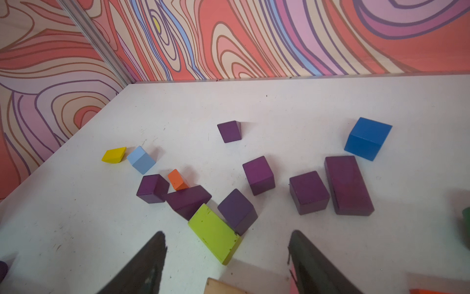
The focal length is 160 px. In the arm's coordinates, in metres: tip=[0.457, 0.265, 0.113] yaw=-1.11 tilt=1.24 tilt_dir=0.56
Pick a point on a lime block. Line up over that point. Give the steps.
Lime block: pixel (216, 233)
Going straight down, the gripper lands at: (255, 272)
Offset right in the image ≈ -0.038 m
Offset up in the image ≈ 0.032 m
Image right, in the arm's axes = (cos(yaw), sin(yaw)) = (cos(-1.11), sin(-1.11)) = (0.445, -0.896)
Image up, in the arm's axes = (-sin(yaw), cos(yaw)) = (0.896, 0.445)
Move = offset right × image right + offset up × image up = -0.038 × (0.445, -0.896) + 0.032 × (0.896, 0.445) = (0.012, 0.048) m
Goal = tip + move = (0.457, 0.265) + (0.012, 0.048) = (0.469, 0.313) m
Length of the move = √(0.012² + 0.048²) = 0.049 m
Lined up already (within 0.02 m)? 0.049 ≥ 0.02, so no
